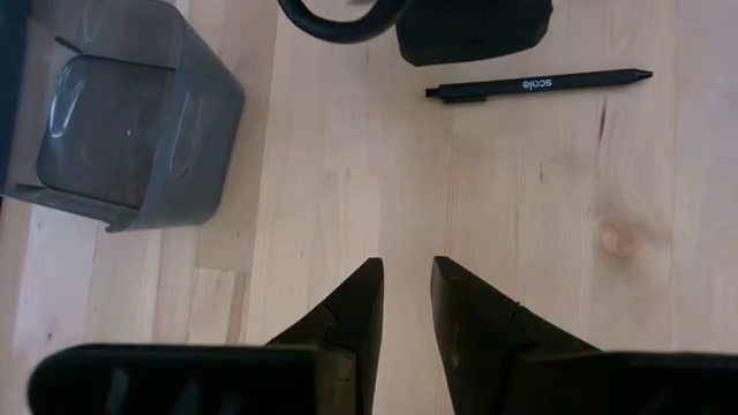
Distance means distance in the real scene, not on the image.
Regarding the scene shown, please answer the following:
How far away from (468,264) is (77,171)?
0.329 m

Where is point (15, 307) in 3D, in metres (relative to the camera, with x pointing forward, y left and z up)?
(0.314, 0.303, -0.081)

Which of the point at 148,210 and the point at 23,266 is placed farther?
the point at 23,266

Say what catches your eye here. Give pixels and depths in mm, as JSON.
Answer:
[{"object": "black pen", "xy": [536, 84], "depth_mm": 250}, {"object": "grey bin", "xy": [127, 127], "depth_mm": 310}]

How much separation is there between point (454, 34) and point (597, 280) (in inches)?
7.25

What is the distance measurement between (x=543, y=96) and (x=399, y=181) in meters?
0.116

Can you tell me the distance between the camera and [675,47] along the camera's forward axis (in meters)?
0.245

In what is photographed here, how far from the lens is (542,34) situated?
0.158 meters

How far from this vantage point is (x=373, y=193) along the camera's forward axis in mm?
271

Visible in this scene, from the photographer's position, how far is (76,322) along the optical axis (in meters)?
0.303

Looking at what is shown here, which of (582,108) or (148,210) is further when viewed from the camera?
(582,108)

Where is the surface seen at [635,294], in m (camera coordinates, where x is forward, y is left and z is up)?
(0.236, -0.168, -0.053)

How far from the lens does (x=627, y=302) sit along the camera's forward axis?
23.6 centimetres

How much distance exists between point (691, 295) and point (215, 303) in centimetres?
32.5

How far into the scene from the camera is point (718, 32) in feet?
0.793

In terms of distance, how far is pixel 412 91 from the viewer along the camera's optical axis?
0.897 feet

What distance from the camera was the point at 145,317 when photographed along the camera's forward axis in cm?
29.3

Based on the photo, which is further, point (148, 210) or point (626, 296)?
point (626, 296)
